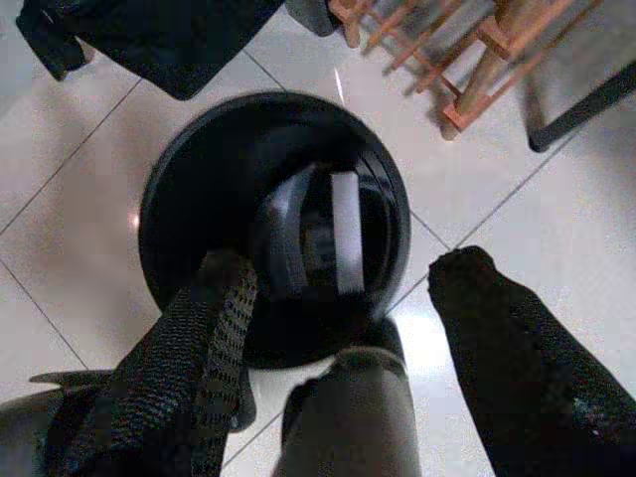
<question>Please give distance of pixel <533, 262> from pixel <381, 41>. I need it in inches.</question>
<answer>about 15.3 inches</answer>
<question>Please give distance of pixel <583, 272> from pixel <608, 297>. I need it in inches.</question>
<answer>about 1.6 inches</answer>
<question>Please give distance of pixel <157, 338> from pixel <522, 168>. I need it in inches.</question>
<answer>about 23.1 inches</answer>
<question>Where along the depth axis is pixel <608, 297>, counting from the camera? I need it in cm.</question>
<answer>about 51.7 centimeters</answer>
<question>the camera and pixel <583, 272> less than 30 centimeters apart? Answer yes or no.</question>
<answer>no</answer>
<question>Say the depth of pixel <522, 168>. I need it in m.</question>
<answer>about 0.554 meters</answer>
